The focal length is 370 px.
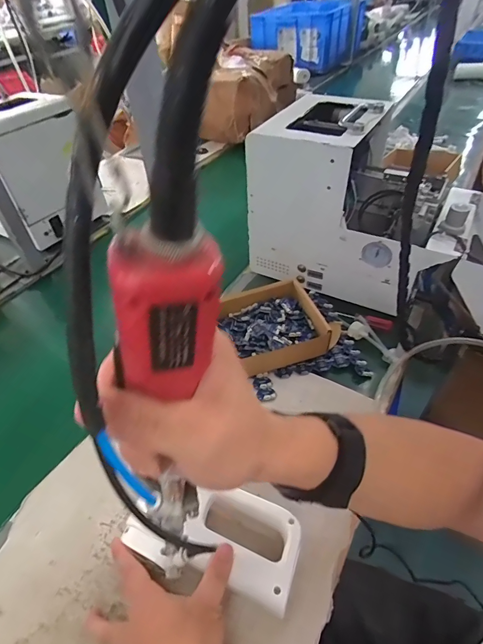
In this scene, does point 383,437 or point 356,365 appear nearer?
point 383,437

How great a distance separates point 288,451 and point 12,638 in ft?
1.242

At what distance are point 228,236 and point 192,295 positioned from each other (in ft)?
4.979

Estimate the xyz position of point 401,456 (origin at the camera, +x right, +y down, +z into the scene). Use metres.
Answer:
(0.138, 0.116, 0.323)

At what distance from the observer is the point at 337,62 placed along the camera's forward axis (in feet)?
7.097

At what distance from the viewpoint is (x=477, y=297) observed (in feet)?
1.886

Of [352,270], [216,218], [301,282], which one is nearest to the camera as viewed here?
[352,270]

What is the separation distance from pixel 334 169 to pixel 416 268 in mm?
198

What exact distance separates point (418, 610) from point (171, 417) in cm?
48.8

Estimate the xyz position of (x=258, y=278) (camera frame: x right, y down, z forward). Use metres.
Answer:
(0.035, -0.087, 0.763)

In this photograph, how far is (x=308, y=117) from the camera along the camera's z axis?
629mm

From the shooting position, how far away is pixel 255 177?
621mm

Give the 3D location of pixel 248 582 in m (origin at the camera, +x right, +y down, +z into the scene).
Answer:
(0.006, 0.252, 0.357)

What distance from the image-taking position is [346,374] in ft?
1.949

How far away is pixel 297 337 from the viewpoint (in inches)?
23.27

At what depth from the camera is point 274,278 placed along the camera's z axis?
749mm

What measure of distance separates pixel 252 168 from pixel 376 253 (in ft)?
0.793

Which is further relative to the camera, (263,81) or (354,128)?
(263,81)

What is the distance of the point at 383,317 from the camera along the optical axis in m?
0.655

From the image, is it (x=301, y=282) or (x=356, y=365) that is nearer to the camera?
(x=356, y=365)

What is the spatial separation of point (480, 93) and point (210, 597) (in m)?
2.370

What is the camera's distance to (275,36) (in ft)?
5.992

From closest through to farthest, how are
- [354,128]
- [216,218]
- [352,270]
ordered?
[354,128] → [352,270] → [216,218]
